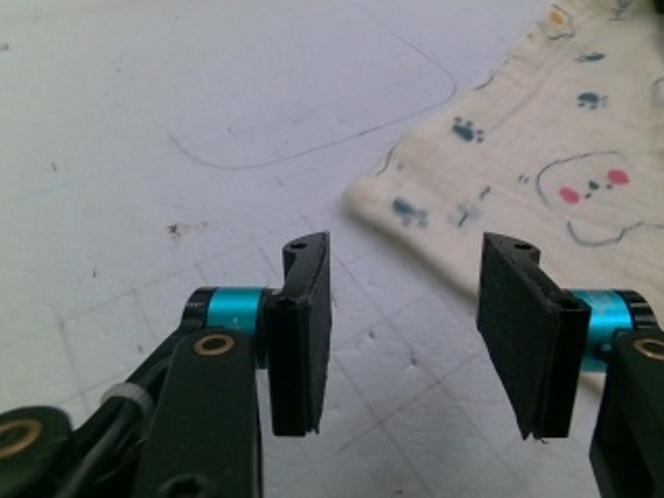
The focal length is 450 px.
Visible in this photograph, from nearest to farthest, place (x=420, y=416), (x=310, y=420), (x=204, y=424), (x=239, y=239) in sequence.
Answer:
(x=204, y=424), (x=310, y=420), (x=420, y=416), (x=239, y=239)

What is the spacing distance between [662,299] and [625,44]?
212mm

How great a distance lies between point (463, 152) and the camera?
19.3 centimetres

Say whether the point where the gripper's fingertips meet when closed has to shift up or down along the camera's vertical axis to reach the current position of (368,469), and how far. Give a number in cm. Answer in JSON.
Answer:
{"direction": "down", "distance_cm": 4.6}

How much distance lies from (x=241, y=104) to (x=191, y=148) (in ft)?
0.120

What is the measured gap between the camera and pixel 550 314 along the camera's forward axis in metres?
0.068

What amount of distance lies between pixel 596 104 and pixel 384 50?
11.7 centimetres

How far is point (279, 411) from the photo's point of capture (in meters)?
0.076

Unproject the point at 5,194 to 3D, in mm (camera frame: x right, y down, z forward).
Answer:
(-113, -19, 163)

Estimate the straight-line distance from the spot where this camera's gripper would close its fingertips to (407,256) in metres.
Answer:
0.042

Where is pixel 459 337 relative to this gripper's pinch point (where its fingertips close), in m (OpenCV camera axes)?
(0.021, 0.019, 0.021)

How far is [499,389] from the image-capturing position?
12.3 cm

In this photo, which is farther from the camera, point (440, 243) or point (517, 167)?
point (517, 167)

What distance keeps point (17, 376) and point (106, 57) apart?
168mm

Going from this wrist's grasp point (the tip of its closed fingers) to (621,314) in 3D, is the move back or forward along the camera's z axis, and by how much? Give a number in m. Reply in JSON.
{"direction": "back", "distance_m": 0.039}

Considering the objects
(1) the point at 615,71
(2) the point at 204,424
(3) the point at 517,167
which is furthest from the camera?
(1) the point at 615,71

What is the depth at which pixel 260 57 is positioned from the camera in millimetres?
237

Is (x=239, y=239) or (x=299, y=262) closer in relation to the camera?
(x=299, y=262)

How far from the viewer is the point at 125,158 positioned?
7.03 inches

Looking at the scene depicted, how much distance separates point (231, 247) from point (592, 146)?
0.556 ft

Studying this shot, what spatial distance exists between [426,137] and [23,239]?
0.511ft

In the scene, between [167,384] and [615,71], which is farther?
[615,71]

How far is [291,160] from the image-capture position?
18.3cm

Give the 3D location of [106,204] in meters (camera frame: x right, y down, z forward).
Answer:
(-0.078, -0.016, 0.162)

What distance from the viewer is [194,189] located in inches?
6.66

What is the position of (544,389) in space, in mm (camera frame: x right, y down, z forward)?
(34, 23, 70)

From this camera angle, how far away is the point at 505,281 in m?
0.087
